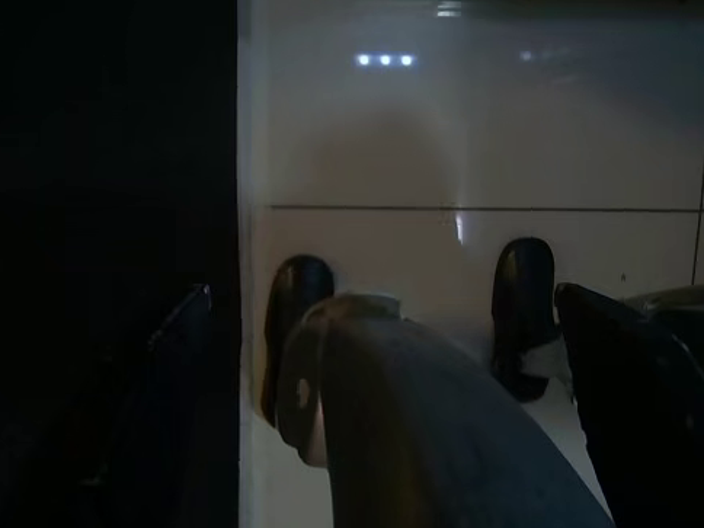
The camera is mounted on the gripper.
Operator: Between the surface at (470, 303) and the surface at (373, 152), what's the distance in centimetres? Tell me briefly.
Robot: I'd say 20.5 centimeters.
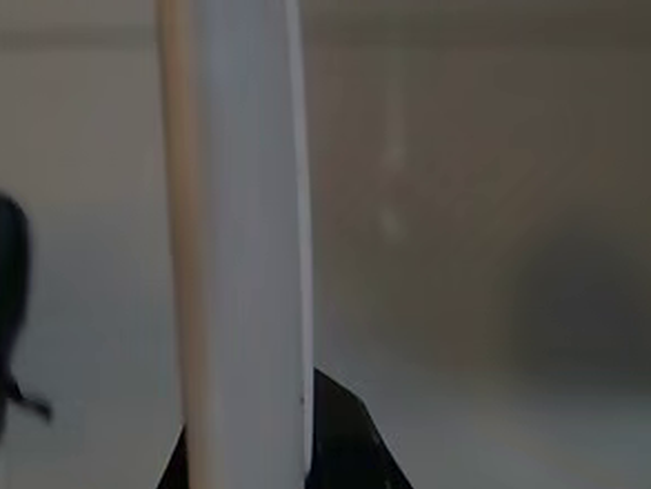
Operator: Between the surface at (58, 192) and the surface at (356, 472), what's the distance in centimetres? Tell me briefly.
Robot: I'd say 55.8 centimeters.
